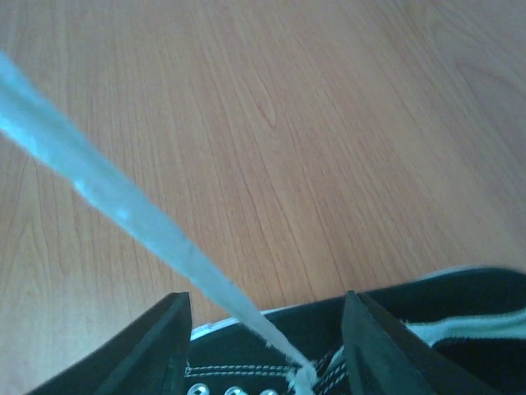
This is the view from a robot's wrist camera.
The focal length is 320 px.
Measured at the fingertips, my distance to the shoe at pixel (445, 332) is 9.4 centimeters.
